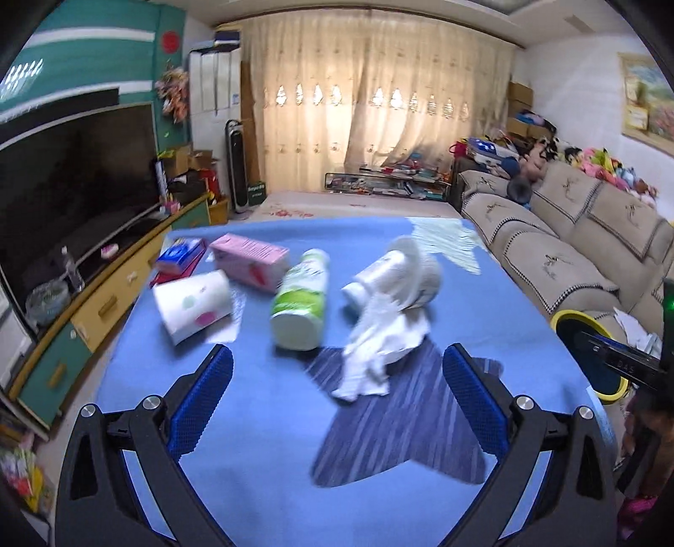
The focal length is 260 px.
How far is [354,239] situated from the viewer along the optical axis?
1.478 feet

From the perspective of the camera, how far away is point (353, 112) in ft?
7.784

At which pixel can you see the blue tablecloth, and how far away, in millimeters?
[261,421], 192 millimeters

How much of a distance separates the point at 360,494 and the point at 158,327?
0.949 ft

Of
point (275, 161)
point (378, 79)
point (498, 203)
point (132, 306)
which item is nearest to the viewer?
point (132, 306)

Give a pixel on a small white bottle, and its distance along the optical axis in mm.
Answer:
[370, 280], 289 mm

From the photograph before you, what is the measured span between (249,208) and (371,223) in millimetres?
2308

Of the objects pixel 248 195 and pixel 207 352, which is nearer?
pixel 207 352

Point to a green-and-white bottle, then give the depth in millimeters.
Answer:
[301,299], 241 millimeters

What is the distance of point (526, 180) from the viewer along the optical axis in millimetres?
1708

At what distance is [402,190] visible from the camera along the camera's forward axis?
240.6cm

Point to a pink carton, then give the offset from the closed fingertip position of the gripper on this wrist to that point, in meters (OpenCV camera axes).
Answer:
(250, 261), offset (-0.109, -0.055, 0.193)

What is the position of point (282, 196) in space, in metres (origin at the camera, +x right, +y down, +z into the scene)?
(-0.521, -0.788, 2.422)

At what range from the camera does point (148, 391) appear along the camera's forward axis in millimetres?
196

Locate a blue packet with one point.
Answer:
(180, 254)

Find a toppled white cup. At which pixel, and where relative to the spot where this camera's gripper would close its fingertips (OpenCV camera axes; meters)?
(193, 305), offset (-0.146, -0.006, 0.108)

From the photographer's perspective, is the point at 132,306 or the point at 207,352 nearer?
the point at 207,352

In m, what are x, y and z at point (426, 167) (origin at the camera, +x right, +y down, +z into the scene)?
(0.997, -1.198, 2.527)

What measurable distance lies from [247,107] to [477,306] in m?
2.866

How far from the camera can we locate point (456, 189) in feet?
7.316

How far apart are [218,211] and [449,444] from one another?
2.366 meters

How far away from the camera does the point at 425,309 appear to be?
315mm

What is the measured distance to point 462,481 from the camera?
0.141m
